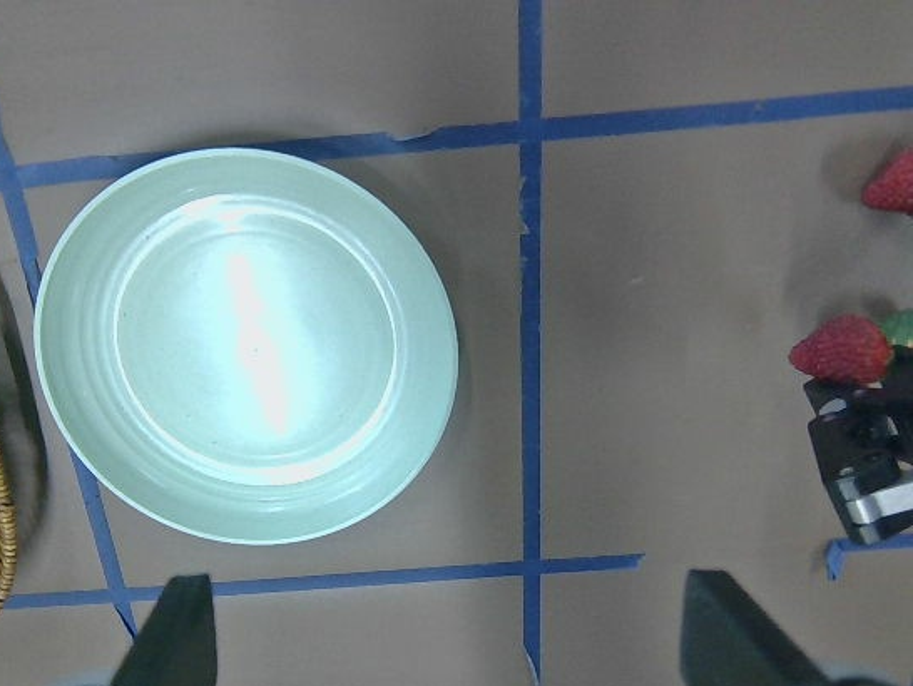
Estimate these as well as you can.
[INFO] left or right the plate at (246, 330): left
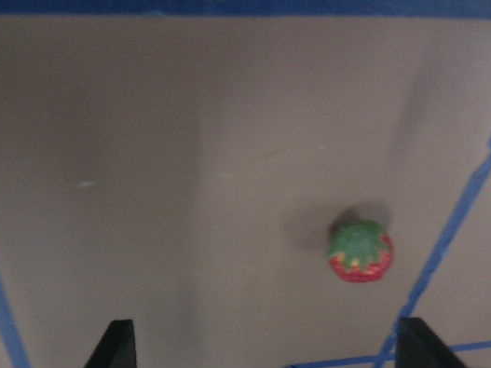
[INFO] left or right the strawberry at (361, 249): right
